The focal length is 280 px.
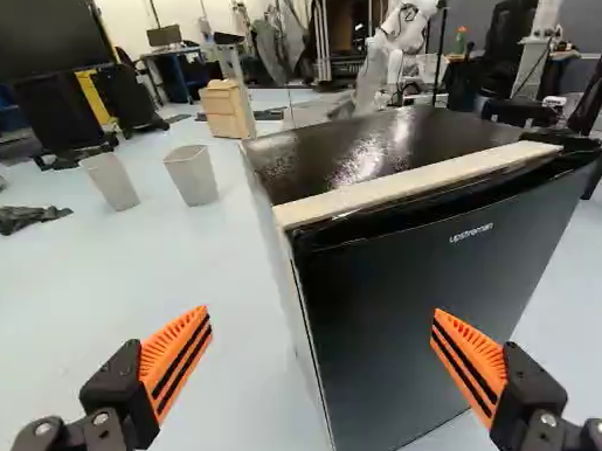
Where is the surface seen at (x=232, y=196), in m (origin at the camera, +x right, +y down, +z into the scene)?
(-0.524, -0.214, 2.255)

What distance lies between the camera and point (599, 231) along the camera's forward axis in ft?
4.434

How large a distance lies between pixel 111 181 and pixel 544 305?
271.1 cm

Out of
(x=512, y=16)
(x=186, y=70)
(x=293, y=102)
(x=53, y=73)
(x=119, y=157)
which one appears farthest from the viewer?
(x=186, y=70)

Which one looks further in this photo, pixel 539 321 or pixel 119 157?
pixel 119 157

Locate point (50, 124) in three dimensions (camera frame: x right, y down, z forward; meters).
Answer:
(-2.848, -1.142, 3.514)

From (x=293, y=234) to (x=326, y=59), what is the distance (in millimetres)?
6118

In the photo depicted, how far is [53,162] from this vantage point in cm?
384.7

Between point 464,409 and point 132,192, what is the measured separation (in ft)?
8.167

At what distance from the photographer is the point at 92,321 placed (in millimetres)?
1321

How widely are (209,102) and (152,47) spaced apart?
3.986m

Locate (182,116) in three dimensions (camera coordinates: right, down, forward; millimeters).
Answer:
(-2142, -1987, 5550)

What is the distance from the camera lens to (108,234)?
6.683 feet

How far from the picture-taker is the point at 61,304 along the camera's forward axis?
146.7 cm

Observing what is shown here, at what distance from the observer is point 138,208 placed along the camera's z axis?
2.333 metres

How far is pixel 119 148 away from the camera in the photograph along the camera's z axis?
4.079 metres

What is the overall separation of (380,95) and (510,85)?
989 mm

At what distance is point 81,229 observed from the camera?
2.162 meters

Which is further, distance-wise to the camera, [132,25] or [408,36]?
[132,25]

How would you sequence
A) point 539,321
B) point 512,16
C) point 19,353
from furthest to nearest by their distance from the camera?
1. point 512,16
2. point 19,353
3. point 539,321

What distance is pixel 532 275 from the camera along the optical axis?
0.475 meters

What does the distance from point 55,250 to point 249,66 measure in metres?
7.062

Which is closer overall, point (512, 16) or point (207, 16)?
point (512, 16)
